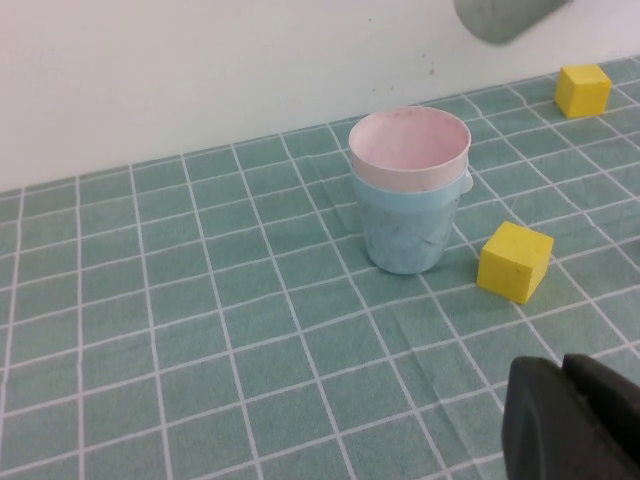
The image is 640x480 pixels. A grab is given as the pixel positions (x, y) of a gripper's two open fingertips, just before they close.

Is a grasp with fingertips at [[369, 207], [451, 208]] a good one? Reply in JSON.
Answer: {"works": false, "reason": "finger_hits_object"}

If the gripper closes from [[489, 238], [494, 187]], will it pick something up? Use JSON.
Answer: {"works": false, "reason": "misses"}

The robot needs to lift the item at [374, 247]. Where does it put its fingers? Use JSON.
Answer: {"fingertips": [[341, 193], [473, 200]]}

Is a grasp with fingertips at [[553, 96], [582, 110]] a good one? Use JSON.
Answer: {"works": false, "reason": "too_narrow"}

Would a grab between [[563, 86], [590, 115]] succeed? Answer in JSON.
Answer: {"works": true}

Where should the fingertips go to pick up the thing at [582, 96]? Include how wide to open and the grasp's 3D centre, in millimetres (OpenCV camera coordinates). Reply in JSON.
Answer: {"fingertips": [[538, 102], [626, 106]], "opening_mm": 80, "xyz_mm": [252, -139, 598]}

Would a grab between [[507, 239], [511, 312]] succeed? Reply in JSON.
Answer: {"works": true}

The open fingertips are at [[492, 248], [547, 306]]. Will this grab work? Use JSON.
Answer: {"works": false, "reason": "blocked"}

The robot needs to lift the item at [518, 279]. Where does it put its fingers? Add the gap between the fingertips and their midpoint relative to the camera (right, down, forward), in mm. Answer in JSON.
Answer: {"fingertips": [[500, 298], [550, 262]], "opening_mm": 54, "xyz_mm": [141, 23, 425]}

